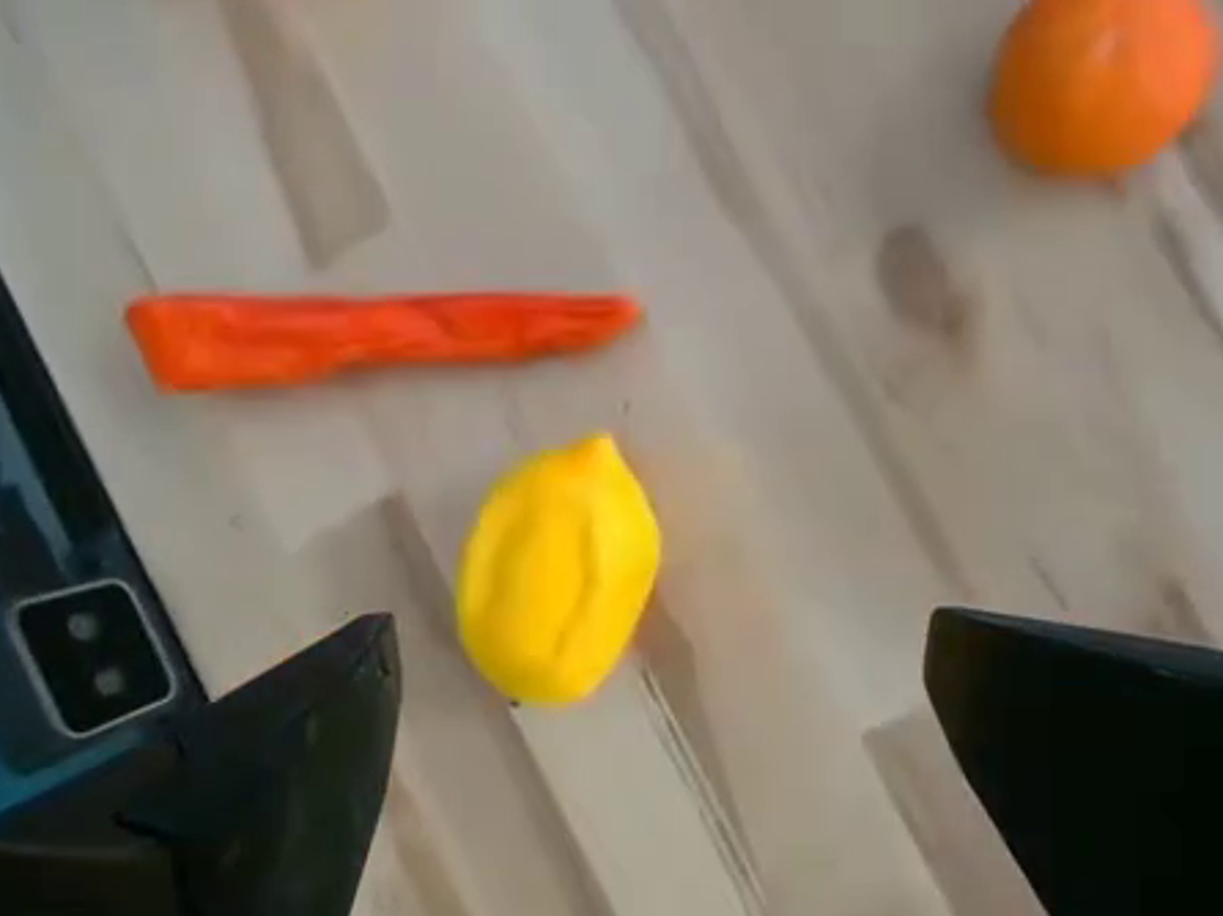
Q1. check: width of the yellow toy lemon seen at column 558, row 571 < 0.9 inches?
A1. nope

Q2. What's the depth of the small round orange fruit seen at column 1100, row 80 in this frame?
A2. ~19 centimetres

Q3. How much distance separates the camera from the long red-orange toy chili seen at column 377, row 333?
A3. ~25 centimetres

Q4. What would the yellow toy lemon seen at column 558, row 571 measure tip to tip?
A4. ~7 centimetres

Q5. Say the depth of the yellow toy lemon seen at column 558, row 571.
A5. ~21 centimetres

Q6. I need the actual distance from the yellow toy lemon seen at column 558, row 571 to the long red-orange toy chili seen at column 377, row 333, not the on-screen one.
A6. ~9 centimetres

